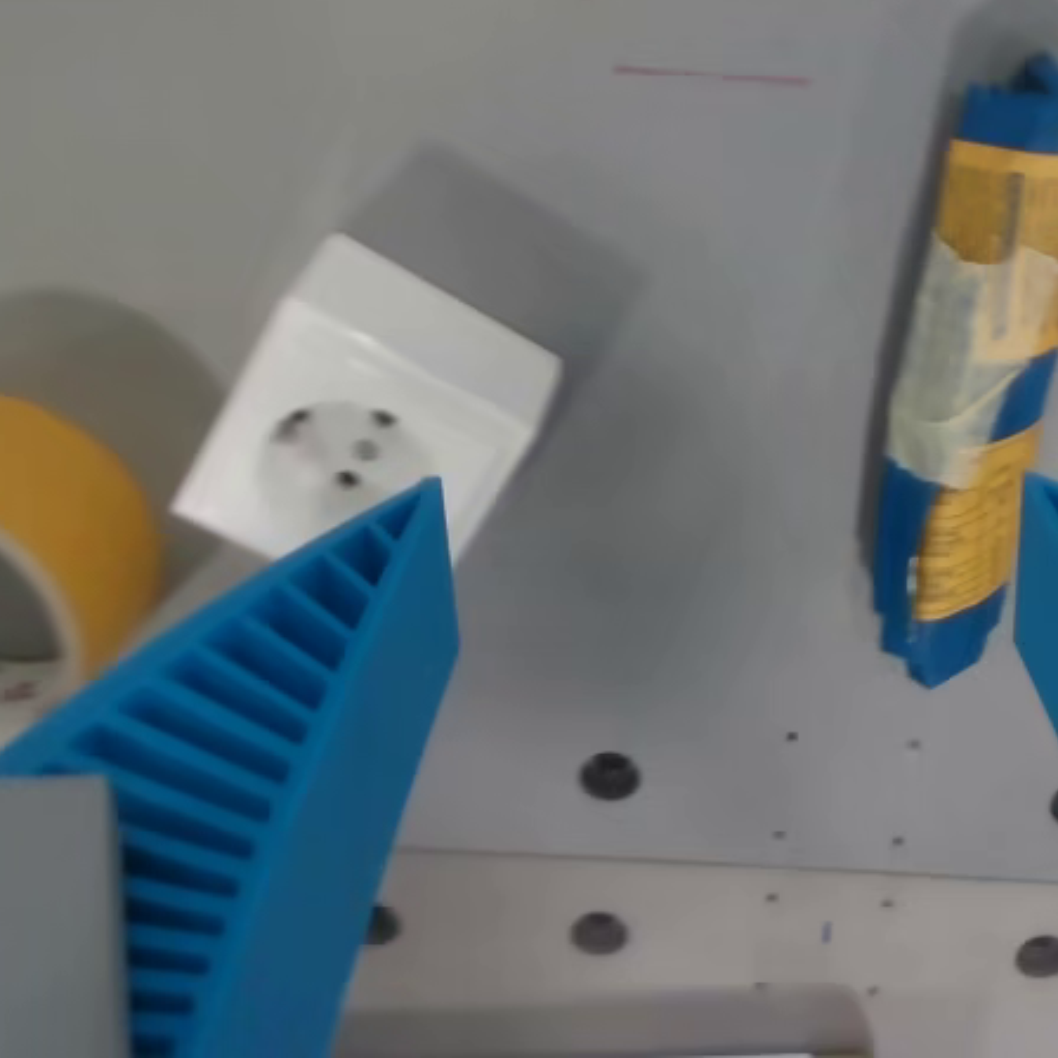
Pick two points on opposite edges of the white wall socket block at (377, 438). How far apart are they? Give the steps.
Real size ≈ 6.0 cm
Opposite edges: (246, 365), (491, 502)
Size in the image = √((491 - 246)² + (502 - 365)²) = 281 px
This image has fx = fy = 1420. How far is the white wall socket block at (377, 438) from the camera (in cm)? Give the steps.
Distance from the camera = focal length · real size / size in the image = 1420 · 6.0 / 281 = 30.3 cm
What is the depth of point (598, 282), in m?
0.35
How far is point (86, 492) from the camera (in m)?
0.36
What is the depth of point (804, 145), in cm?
33.9
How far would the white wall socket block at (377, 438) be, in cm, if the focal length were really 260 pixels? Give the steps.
Distance from the camera = focal length · real size / size in the image = 260 · 6.0 / 281 = 5.6 cm
